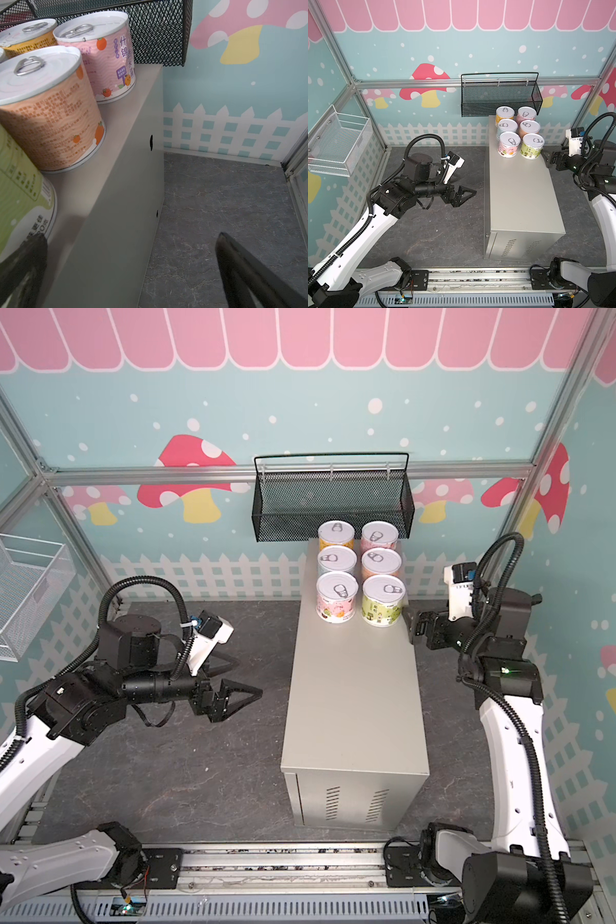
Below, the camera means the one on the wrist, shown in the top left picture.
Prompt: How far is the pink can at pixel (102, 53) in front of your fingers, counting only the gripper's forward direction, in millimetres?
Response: Roughly 114 mm

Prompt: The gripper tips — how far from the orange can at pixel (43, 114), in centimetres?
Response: Roughly 8.6 cm

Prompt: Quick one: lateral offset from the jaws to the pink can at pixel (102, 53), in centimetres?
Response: Left by 2.4 cm

